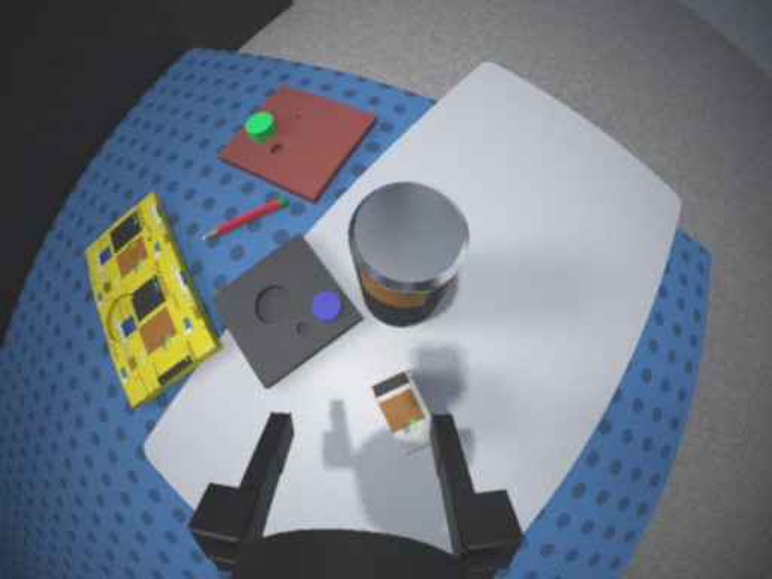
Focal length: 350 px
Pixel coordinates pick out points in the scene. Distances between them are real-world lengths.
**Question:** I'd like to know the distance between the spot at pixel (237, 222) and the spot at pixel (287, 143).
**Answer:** Approximately 9.8 cm.

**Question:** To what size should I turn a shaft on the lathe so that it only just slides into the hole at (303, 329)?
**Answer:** Approximately 1.1 cm.

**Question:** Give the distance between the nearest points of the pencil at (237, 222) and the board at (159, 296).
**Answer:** Approximately 2.9 cm.

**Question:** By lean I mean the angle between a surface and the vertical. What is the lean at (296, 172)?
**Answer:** Approximately 90 deg.

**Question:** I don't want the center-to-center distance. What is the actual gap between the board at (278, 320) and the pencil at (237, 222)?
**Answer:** Approximately 4.0 cm.

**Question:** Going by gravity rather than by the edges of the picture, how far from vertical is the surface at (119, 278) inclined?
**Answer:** Approximately 90 deg.

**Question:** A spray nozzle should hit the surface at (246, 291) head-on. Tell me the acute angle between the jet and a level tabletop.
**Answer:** Approximately 90 deg.

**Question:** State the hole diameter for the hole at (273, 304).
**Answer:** Approximately 3.4 cm.

